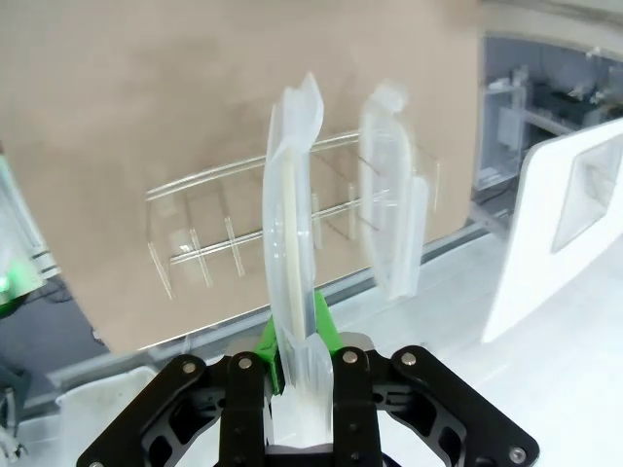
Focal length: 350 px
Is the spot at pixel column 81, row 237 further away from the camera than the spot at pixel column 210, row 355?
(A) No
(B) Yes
(A)
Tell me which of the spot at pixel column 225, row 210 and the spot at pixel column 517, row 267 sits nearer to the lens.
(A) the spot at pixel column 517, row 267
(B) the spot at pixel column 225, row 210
(B)
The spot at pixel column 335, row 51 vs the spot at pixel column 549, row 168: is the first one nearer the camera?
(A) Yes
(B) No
(A)
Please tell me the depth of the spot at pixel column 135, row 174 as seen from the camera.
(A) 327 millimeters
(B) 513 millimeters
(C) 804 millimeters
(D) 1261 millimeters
(A)
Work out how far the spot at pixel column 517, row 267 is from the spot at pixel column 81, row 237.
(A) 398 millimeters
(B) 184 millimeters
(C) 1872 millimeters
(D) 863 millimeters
(D)
